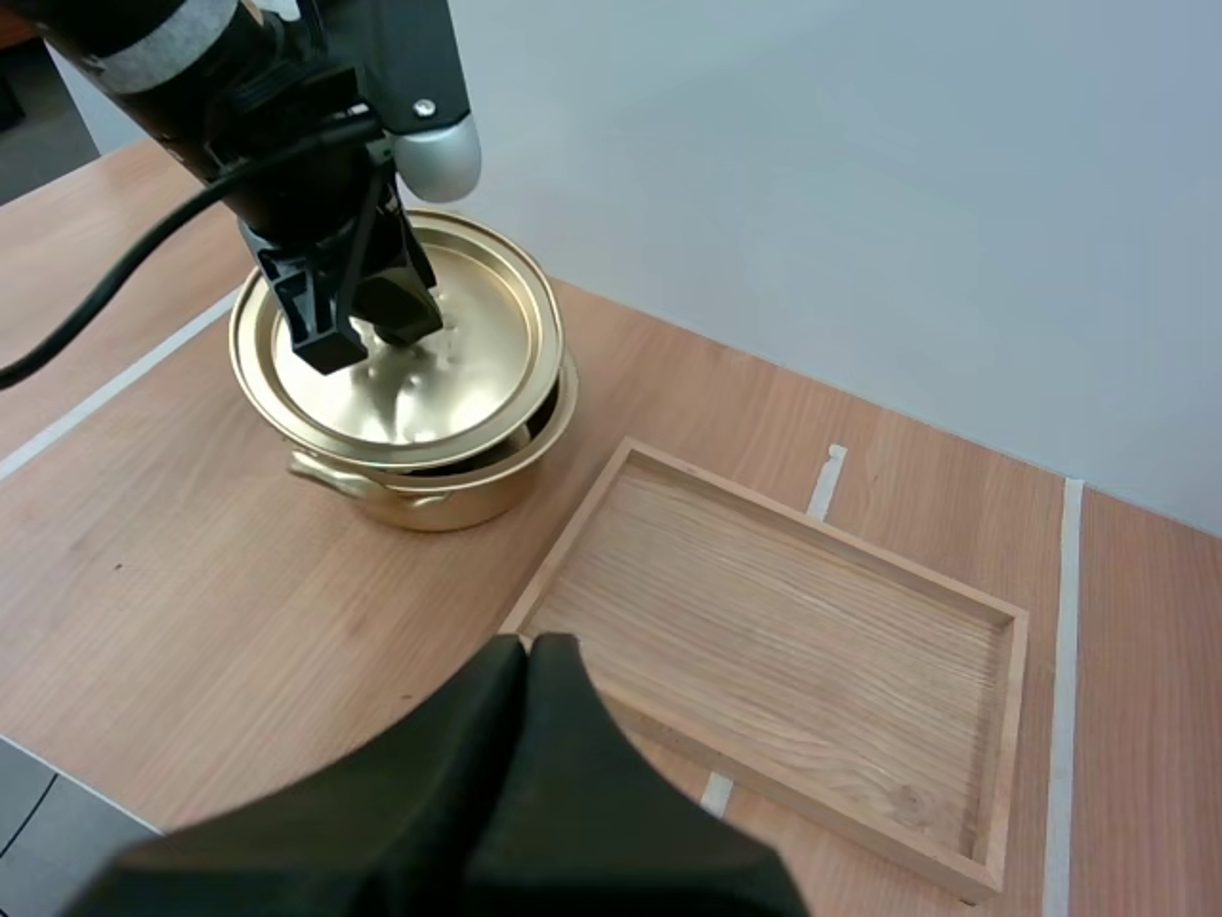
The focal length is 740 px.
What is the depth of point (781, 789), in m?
0.35
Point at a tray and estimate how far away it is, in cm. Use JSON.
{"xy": [781, 610], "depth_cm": 42.0}
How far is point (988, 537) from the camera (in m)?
0.48
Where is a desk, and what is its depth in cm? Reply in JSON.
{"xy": [172, 575], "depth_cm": 39.8}
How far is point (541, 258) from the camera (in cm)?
59.4
